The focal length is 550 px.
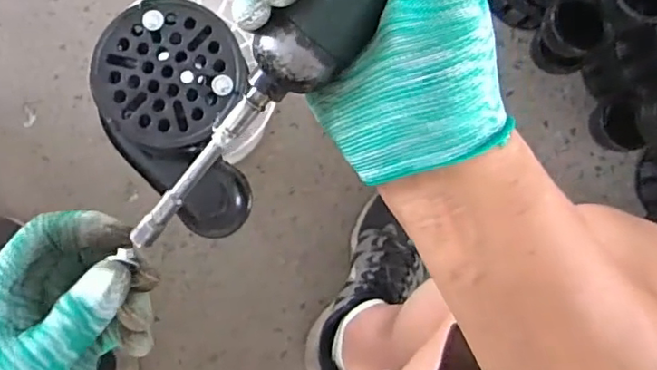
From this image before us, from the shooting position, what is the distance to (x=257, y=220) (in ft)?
2.571

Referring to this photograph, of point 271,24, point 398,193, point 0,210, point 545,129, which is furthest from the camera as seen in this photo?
point 545,129

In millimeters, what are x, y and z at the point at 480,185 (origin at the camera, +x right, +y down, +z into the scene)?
(64, -1, 244)

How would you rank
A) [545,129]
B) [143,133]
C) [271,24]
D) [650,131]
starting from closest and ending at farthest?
1. [271,24]
2. [143,133]
3. [650,131]
4. [545,129]

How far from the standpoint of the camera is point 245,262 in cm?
78.6

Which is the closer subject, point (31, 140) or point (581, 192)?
point (31, 140)

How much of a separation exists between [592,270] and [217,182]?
1.161 feet

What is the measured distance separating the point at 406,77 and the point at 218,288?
622 millimetres

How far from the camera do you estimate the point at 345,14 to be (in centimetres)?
22.4

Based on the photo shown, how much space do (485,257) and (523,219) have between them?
2.4 cm

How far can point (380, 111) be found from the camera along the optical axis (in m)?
0.233

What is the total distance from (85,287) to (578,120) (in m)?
0.757

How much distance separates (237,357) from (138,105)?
434 millimetres

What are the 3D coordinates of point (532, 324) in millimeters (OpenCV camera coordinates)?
(89, 60, 259)

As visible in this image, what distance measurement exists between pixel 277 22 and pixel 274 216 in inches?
22.81

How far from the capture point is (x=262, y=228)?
2.572ft

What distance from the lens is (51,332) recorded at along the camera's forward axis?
0.864 feet

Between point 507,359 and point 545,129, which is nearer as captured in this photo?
point 507,359

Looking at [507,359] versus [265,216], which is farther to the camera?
[265,216]

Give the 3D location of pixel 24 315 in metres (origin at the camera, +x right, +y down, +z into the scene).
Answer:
(-0.152, 0.064, 0.272)

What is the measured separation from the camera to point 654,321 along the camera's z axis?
26.8cm

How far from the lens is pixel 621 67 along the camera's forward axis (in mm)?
748

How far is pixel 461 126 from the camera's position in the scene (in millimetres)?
229
